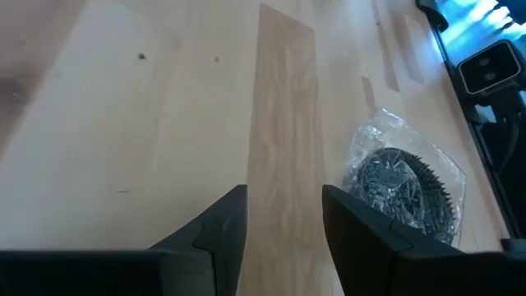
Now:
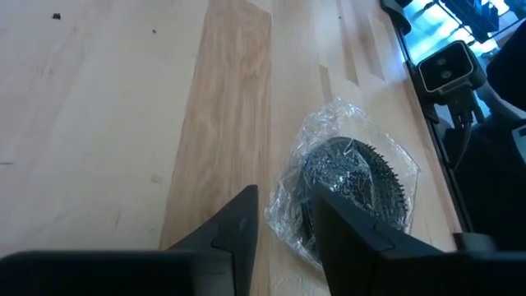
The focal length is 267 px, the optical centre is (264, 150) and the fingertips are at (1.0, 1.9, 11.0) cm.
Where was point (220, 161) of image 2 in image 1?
[282, 178]
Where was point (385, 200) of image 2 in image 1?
[434, 210]
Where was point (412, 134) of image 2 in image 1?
[454, 137]
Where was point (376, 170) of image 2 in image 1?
[424, 181]
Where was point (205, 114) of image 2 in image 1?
[266, 134]
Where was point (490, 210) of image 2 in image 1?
out of view
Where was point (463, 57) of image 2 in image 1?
[508, 57]
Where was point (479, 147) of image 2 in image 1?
[523, 148]
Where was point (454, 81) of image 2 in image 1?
[499, 83]
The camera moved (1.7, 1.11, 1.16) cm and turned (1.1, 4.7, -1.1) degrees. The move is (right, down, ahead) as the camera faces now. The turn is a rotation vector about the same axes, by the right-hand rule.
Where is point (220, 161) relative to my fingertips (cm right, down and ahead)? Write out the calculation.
Same point in image 1: (282, 178)
Lens distortion: small
With the camera's turn undone = (282, 178) rotated by (-1.1, -4.7, 1.1) degrees = (259, 183)
Shift in x = 259 - 220 = 39 px
Pixels from centre = 259 - 264 = -5 px
Depth = (focal length * move right - pixels from centre * move ahead) / shift = (267 * 1.7 - (-5) * 1.16) / 39 = (453.9 - (-5.8)) / 39 = 459.7 / 39 = 11.8 cm
Right of the camera = (x - centre x) * depth / focal length = (220 - 264) * 11.8 / 267 = -1.9 cm
Down from the camera = (y - centre y) * depth / focal length = (161 - 150) * 11.8 / 267 = 0.5 cm
From the fingertips = (right, down, depth) - fingertips = (-1.9, 0.5, 11.8) - (1.0, 1.9, 11.0) = (-2.9, -1.4, 0.8) cm
Between the fingers? maybe
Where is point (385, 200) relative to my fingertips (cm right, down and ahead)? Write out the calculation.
Same point in image 1: (434, 210)
Lens distortion: small
With the camera's turn undone = (434, 210) rotated by (-1.1, -4.7, 1.1) degrees = (404, 215)
Shift in x = 404 - 385 = 19 px
Pixels from centre = 404 - 264 = 140 px
Depth = (focal length * move right - pixels from centre * move ahead) / shift = (267 * 1.7 - 140 * 1.16) / 19 = (453.9 - 162.4) / 19 = 291.5 / 19 = 15.3 cm
Right of the camera = (x - centre x) * depth / focal length = (385 - 264) * 15.3 / 267 = 6.9 cm
Down from the camera = (y - centre y) * depth / focal length = (200 - 150) * 15.3 / 267 = 2.9 cm
From the fingertips = (right, down, depth) - fingertips = (6.9, 2.9, 15.3) - (1.0, 1.9, 11.0) = (5.9, 1.0, 4.3) cm
Between the fingers? no
